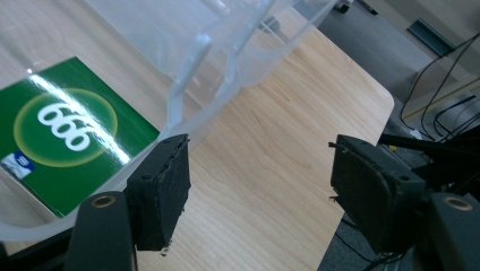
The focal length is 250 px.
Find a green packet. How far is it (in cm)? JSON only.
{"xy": [75, 132], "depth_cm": 14.9}
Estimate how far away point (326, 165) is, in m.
0.308
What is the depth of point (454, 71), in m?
1.139
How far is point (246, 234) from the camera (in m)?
0.237
